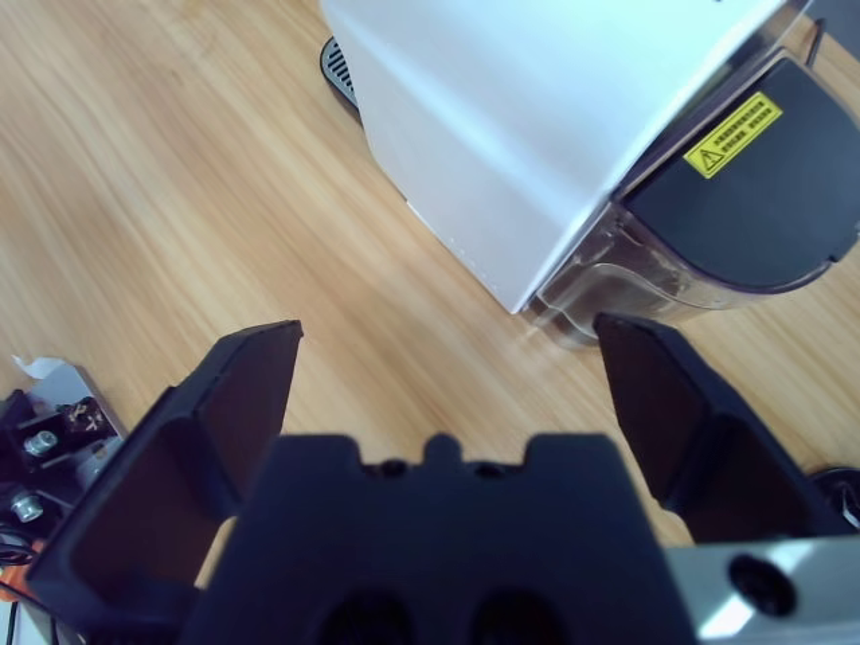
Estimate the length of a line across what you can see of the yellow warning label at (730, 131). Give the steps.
Physical span ≈ 1.3 cm
Endpoints: (722, 122), (745, 148)
Apparent span = √((745 − 722)² + (148 − 122)²) = 35 px
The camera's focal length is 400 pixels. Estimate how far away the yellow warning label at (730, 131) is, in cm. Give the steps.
Depth = focal length × physical span / apparent span = 400 × 1.3 / 35 = 14.9 cm
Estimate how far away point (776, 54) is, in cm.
15.4
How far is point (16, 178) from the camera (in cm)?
32.8
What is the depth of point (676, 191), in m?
0.144
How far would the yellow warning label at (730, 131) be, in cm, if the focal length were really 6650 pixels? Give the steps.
Depth = focal length × physical span / apparent span = 6650 × 1.3 / 35 = 247.0 cm
